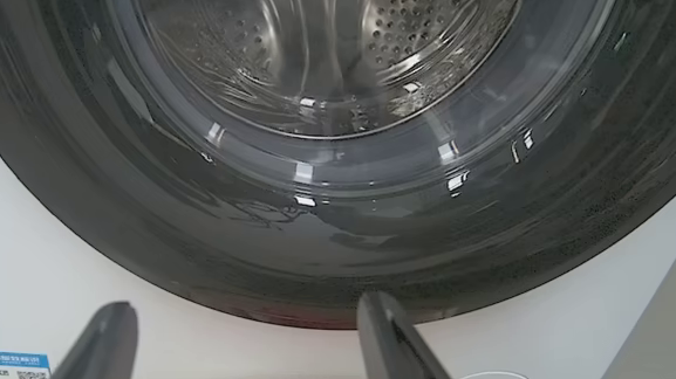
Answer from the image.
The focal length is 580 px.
How much distance separates the camera from the steel drum near <381, 38>? [m] Roughly is fine. Number only. 0.38
Depth estimate for the spot at <343, 27>, please. [m] Roughly is fine. Number only. 0.37
Say whether the spot at <463, 310> is located less than 0.99 metres from the camera that shot this. Reply YES or NO. YES
What distance is the spot at <150, 123> from the camera at? [m] Roughly is fine. Number only. 0.35
Is the spot at <7, 317> out past 0.7 metres from the camera? Reply YES or NO. NO
